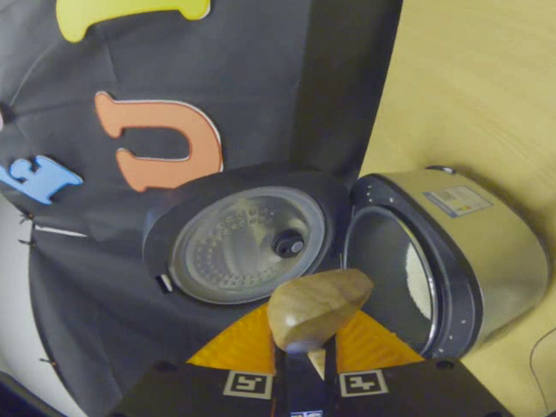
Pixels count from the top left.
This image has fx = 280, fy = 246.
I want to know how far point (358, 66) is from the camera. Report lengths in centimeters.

~47.6 cm

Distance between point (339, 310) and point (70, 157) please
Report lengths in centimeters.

~69.6 cm

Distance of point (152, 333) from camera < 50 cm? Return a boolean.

false

